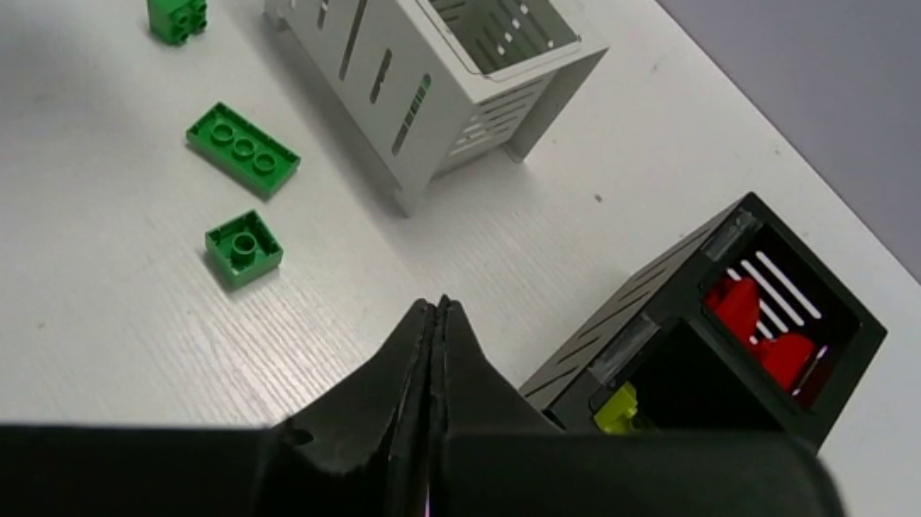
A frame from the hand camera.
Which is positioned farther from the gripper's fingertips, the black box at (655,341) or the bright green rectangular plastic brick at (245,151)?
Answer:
the bright green rectangular plastic brick
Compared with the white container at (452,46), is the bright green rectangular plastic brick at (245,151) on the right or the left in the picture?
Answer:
left
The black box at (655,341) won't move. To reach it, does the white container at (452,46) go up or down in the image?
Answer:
down
